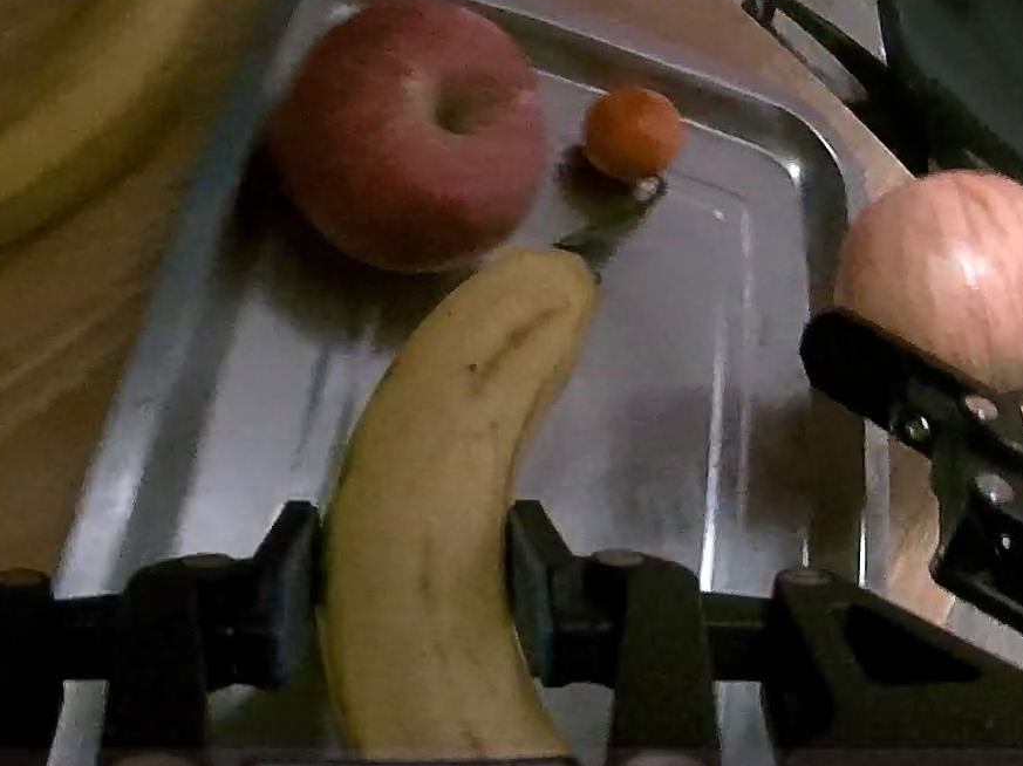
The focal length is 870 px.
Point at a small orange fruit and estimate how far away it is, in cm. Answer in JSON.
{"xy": [633, 132], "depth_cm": 24.5}
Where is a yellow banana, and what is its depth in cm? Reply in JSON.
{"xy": [451, 499], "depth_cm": 14.5}
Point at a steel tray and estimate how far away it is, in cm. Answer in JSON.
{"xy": [756, 440], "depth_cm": 23.7}
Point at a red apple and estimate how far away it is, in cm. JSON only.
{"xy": [410, 130], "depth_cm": 19.4}
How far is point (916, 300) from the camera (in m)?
0.161
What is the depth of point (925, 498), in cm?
24.3
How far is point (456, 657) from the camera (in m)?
0.128
